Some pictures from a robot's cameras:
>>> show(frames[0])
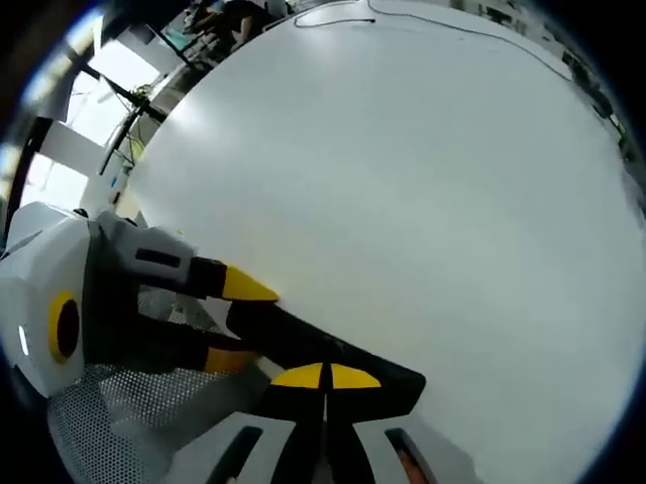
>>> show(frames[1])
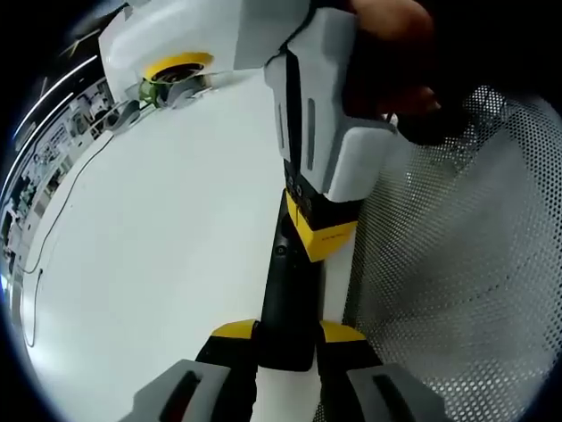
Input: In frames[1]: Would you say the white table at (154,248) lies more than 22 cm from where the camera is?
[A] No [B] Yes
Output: A
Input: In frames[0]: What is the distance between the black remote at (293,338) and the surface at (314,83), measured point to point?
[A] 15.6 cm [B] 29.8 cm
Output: B
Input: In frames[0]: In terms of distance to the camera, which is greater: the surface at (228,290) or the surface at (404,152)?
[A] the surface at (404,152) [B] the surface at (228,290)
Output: A
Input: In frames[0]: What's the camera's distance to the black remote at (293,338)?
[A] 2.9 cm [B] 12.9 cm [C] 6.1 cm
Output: B
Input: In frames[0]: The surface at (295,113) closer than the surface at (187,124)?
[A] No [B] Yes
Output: B
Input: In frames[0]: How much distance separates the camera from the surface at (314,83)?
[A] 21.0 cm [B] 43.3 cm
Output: A
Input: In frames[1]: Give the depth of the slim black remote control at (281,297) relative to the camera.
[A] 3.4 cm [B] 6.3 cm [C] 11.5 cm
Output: C
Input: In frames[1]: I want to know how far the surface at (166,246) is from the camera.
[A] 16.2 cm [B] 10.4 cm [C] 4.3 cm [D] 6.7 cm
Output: A
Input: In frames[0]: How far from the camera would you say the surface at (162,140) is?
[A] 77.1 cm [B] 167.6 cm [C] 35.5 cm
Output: C
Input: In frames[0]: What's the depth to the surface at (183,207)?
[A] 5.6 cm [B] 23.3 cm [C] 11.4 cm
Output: B
